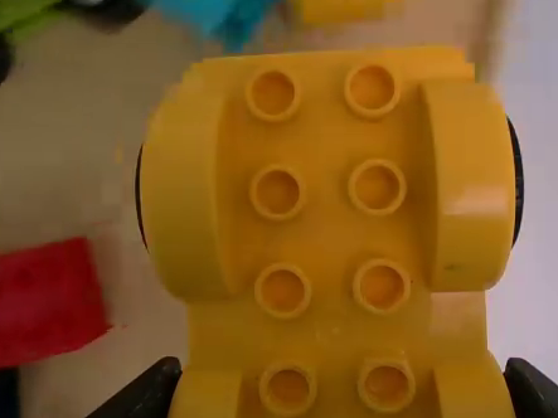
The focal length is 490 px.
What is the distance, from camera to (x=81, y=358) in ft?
0.548

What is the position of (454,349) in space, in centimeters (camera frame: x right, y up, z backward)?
(2.9, -2.3, -7.8)

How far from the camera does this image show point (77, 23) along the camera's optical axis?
0.530ft

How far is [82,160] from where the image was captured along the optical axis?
16.4cm

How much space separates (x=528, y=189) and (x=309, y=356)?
0.108 m

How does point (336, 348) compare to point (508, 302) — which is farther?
point (508, 302)

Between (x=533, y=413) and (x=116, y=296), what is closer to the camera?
(x=533, y=413)

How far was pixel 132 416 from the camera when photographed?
0.074 meters

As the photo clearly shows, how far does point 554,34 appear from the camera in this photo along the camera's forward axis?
0.148 m

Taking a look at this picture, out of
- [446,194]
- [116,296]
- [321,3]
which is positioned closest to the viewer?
[446,194]

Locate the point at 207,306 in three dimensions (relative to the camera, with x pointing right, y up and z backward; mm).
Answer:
(-12, -16, -83)

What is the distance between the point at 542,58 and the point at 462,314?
0.111m

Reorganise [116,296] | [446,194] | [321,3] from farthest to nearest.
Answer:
[116,296]
[321,3]
[446,194]

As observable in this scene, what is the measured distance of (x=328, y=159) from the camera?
0.257 ft

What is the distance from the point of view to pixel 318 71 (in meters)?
0.079

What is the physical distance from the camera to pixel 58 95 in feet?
0.537

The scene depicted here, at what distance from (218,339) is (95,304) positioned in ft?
0.300

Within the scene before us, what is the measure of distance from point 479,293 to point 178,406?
0.168 ft

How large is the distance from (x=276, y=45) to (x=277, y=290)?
9.9cm

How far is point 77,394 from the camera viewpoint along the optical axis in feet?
0.550

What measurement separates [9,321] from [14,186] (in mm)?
44

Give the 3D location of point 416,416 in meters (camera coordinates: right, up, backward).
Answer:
(0.022, -0.034, -0.078)

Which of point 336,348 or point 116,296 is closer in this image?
point 336,348
